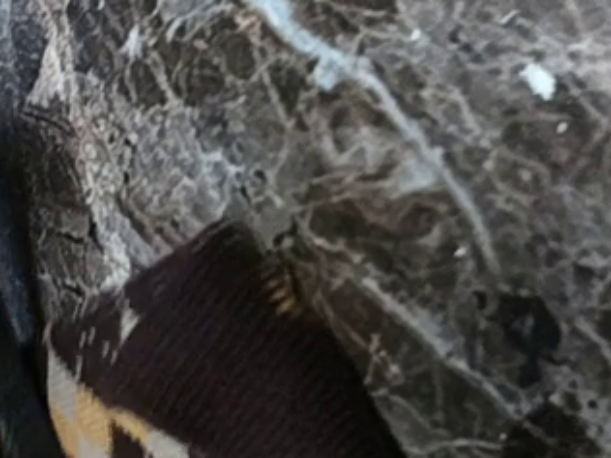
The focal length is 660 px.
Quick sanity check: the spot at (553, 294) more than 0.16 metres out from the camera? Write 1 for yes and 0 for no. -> 0
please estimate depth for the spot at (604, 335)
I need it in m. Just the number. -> 0.079
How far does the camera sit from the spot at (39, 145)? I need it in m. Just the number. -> 0.143
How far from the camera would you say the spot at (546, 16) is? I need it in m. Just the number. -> 0.079
